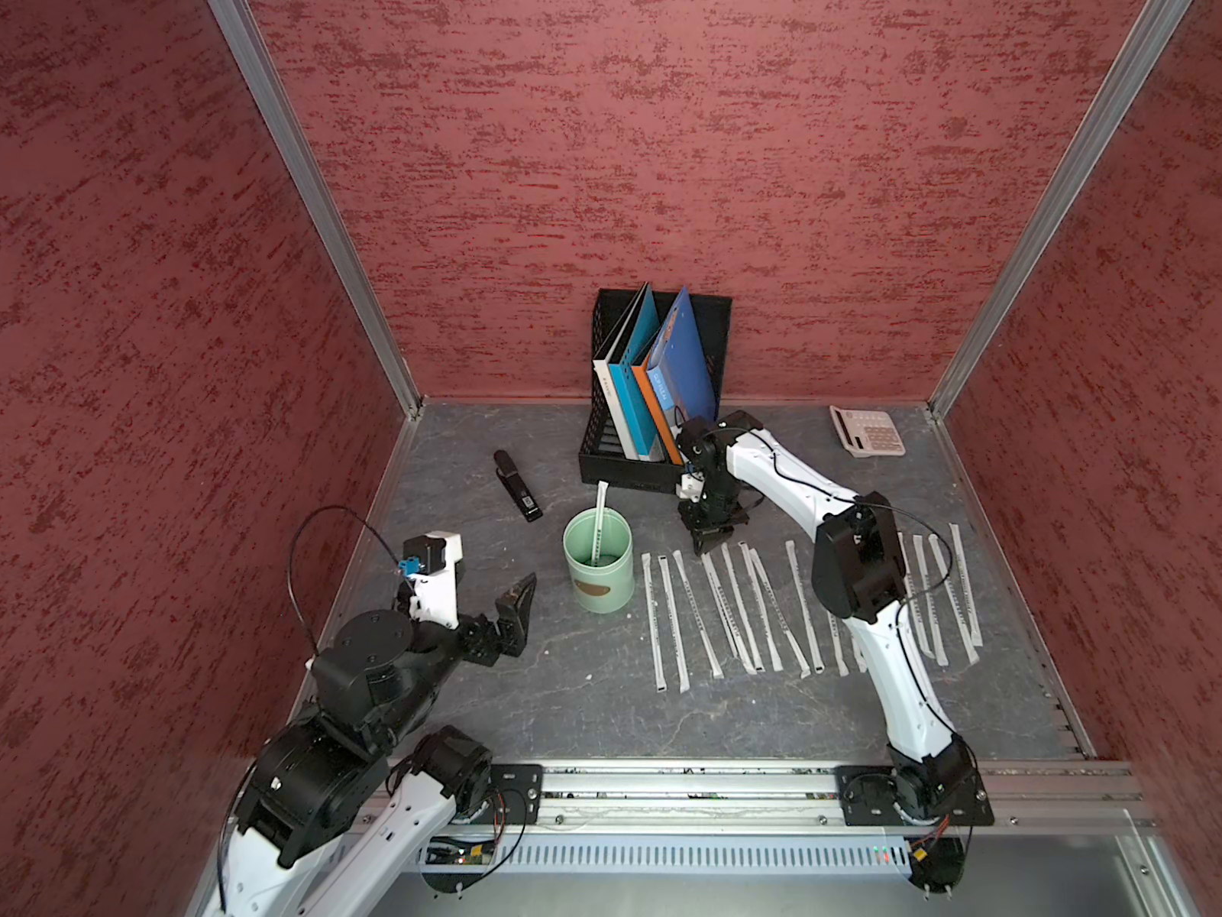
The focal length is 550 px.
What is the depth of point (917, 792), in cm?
65.5
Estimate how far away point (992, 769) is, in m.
0.791
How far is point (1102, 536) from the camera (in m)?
0.823
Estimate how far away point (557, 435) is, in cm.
117.6
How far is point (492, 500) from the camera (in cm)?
107.2
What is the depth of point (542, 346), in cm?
115.3
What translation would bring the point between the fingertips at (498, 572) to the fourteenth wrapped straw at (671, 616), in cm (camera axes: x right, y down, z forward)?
21.2, 13.0, 27.2
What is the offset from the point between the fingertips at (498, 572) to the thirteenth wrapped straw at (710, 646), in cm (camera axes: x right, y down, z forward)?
27.4, 17.0, 24.3
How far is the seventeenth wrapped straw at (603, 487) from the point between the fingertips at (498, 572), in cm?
24.9
